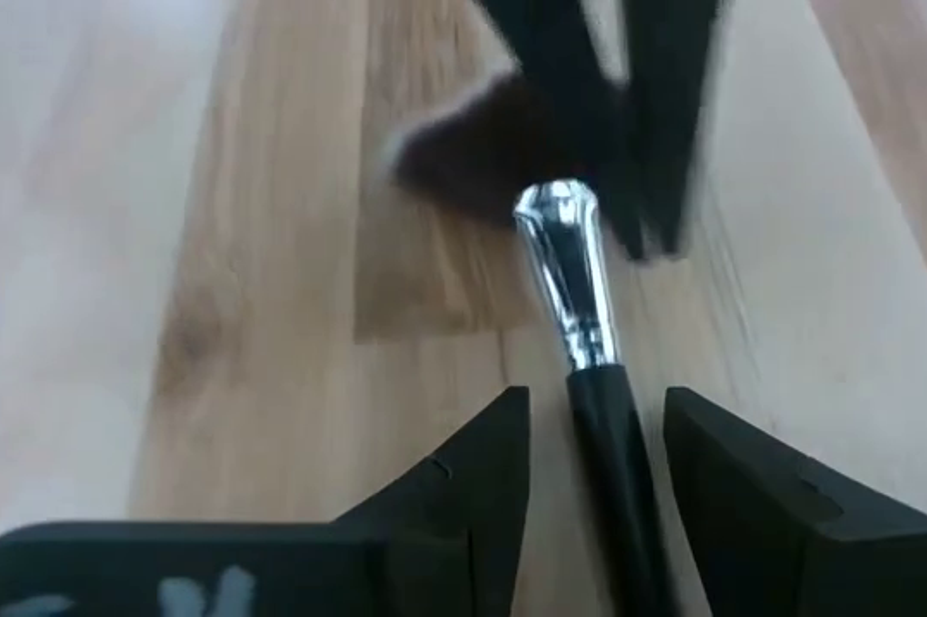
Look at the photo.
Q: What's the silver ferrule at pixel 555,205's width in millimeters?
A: Approx. 15 mm.
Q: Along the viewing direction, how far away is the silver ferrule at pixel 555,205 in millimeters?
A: Approx. 116 mm.
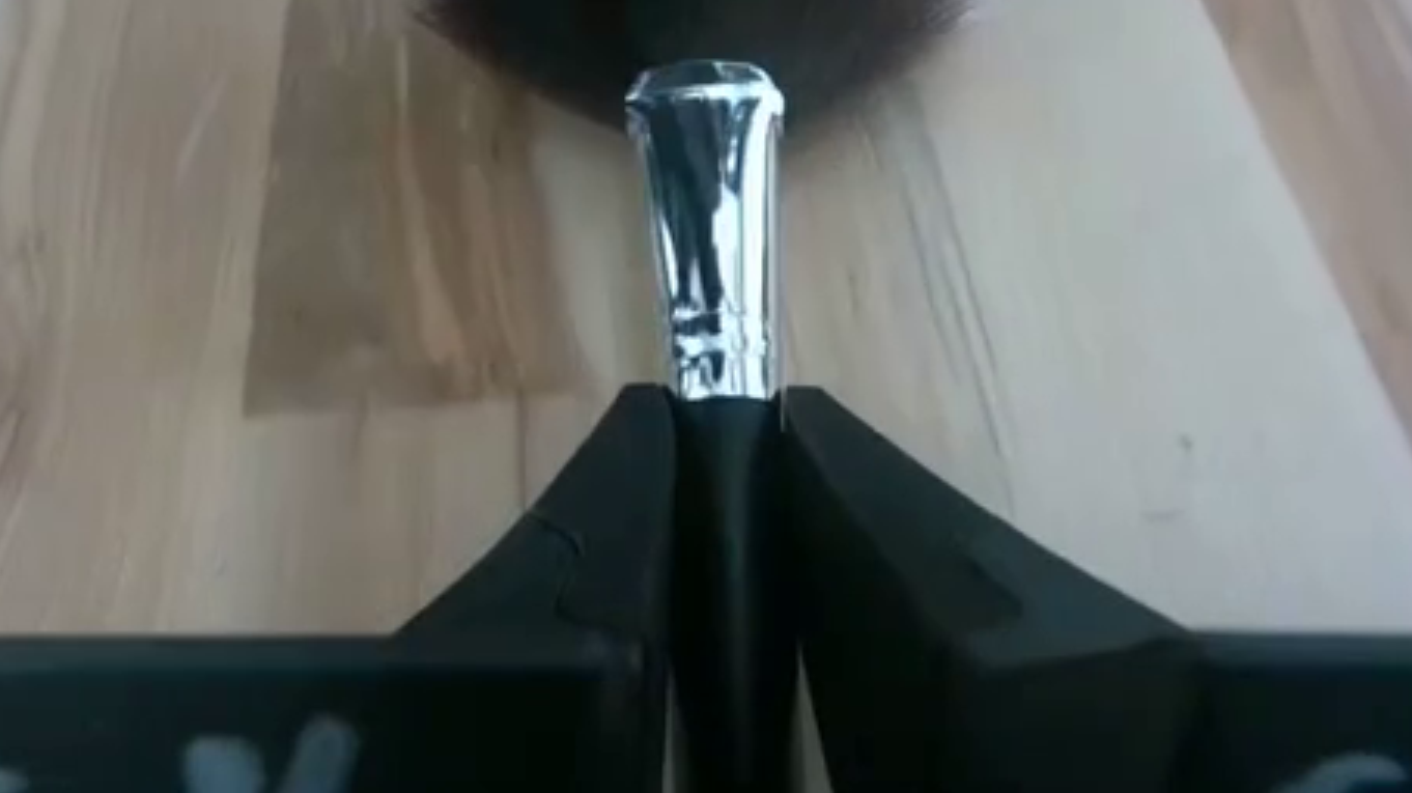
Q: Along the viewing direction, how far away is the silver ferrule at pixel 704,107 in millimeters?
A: Approx. 116 mm.
